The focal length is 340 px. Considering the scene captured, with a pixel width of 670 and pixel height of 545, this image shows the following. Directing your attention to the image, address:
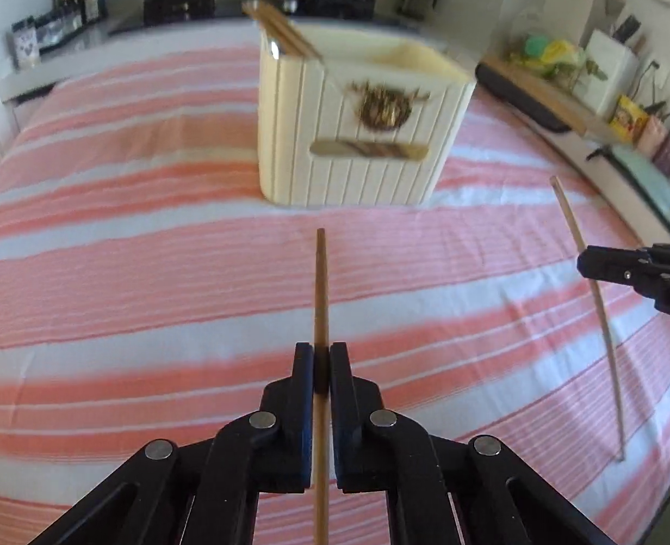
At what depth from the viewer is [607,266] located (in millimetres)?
160

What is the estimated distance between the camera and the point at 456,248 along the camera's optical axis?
10.76 inches

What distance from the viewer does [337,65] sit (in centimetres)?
18.0

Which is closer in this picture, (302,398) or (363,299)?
(302,398)

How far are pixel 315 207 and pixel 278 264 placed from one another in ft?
0.22

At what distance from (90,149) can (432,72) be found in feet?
1.19

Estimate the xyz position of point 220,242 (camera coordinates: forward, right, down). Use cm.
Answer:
(23.5, -8.3, -2.2)

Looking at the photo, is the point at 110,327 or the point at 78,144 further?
the point at 78,144

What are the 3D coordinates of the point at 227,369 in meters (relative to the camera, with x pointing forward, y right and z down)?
(0.180, -0.061, 0.056)

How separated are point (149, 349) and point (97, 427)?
0.06m

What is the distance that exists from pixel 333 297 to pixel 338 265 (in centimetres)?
2.7

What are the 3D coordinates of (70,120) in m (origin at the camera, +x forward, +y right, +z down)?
(0.316, -0.356, -0.206)

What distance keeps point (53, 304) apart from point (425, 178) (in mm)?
310

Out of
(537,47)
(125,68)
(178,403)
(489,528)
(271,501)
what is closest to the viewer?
(489,528)

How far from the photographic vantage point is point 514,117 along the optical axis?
1.764ft

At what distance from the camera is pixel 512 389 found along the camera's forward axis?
0.20m

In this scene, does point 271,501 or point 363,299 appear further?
point 363,299

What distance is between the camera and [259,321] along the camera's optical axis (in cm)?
20.3

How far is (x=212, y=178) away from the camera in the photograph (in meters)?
0.28

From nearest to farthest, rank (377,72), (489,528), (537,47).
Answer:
(489,528) < (377,72) < (537,47)

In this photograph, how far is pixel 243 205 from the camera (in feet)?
0.86

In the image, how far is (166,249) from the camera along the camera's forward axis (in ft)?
0.73

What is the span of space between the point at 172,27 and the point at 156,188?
0.49 m
